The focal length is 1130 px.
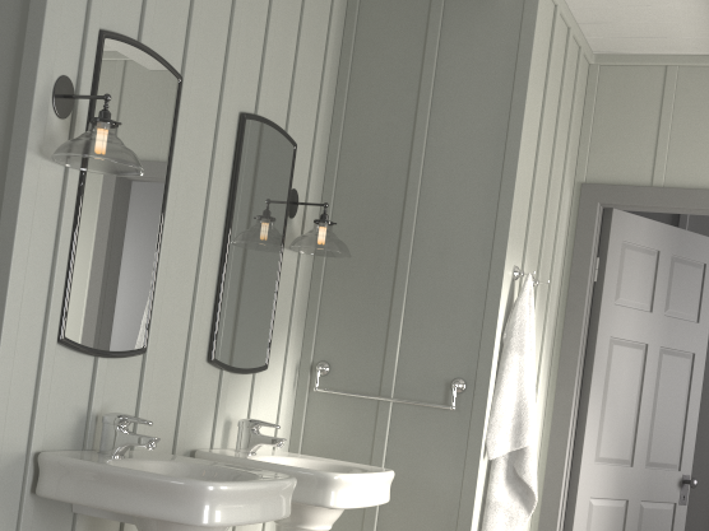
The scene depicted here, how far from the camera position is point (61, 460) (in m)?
2.80

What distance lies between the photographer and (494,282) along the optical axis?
13.5 feet

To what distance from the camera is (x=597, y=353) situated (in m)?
5.02

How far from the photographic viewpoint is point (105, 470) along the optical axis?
2.74 m

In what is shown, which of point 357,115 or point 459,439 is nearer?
point 459,439

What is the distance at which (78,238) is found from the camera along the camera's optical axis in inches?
117

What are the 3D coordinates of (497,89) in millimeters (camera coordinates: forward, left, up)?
(4228, -528, 643)

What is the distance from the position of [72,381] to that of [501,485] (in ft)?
5.93

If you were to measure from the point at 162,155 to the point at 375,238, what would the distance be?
1210 millimetres

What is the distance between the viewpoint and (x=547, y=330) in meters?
4.84

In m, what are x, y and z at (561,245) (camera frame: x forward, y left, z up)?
(5.00, -0.91, 0.09)

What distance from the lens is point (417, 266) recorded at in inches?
167

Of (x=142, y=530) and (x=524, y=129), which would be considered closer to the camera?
(x=142, y=530)

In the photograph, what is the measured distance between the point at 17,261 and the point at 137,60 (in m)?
0.73

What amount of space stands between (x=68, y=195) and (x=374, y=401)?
169 centimetres

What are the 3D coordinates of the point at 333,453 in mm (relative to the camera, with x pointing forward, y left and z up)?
(4259, 81, -720)

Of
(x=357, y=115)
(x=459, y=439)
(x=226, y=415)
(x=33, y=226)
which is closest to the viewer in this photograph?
(x=33, y=226)

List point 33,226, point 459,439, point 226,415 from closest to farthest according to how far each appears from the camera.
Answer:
1. point 33,226
2. point 226,415
3. point 459,439

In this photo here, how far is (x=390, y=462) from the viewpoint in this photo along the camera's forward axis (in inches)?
164

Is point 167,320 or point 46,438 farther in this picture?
point 167,320

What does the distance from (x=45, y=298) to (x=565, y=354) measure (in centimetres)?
274

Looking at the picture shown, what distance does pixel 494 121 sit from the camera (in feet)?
13.8

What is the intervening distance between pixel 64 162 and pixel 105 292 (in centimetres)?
40
